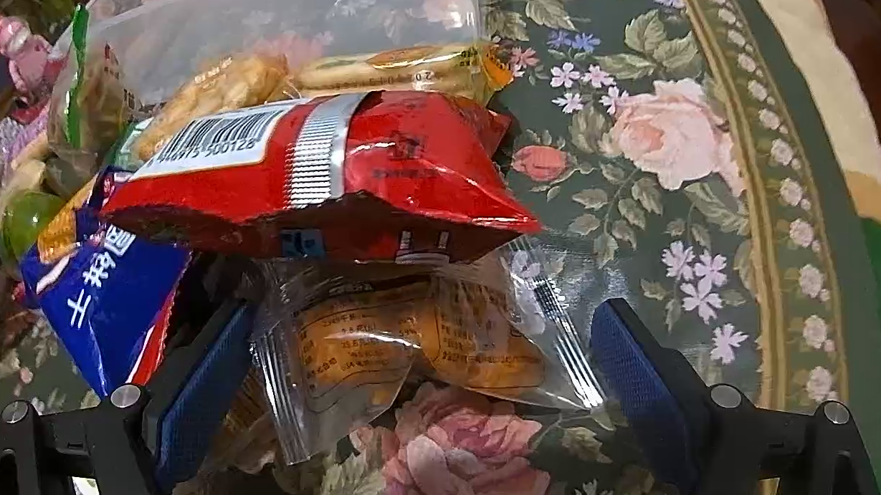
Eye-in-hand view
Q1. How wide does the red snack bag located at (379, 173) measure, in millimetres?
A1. 32 mm

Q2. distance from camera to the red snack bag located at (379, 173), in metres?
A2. 0.074 m

